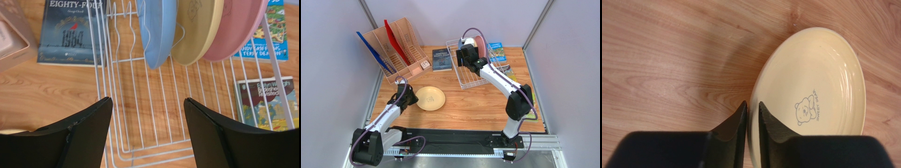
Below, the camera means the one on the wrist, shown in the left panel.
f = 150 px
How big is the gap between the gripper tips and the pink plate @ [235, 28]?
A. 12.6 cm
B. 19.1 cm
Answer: B. 19.1 cm
